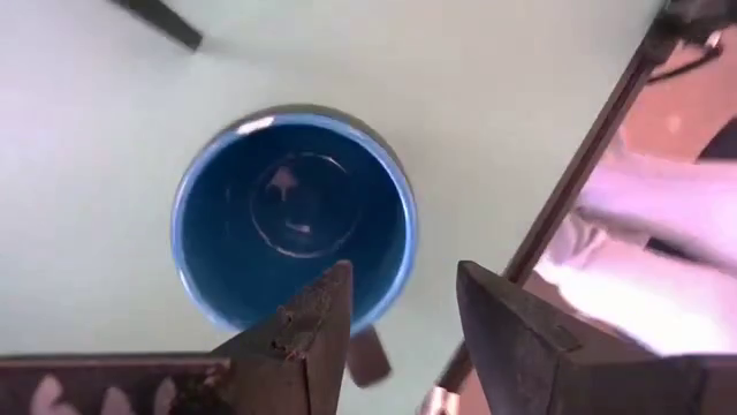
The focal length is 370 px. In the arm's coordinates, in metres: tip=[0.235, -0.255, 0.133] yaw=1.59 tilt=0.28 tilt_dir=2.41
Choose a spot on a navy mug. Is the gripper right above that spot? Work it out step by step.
Navy mug: at (295, 202)
Spot straight below the gripper: (354, 217)
Offset right in the image ≈ -0.033 m
Offset up in the image ≈ 0.009 m
Image right, in the arm's axes = (cos(yaw), sin(yaw)) = (cos(1.59), sin(1.59)) = (-0.019, 1.000)
Image up, in the arm's axes = (-sin(yaw), cos(yaw)) = (-1.000, -0.019)
Move = offset right * image right + offset up * image up = -0.033 * (-0.019, 1.000) + 0.009 * (-1.000, -0.019) = (-0.008, -0.033) m
Goal = tip + move = (0.235, -0.255) + (-0.008, -0.033) = (0.227, -0.288) m
Length of the move = sqrt((-0.008)^2 + (-0.033)^2) = 0.034 m
Lined up (within 0.02 m)? 0.034 >= 0.02, so no
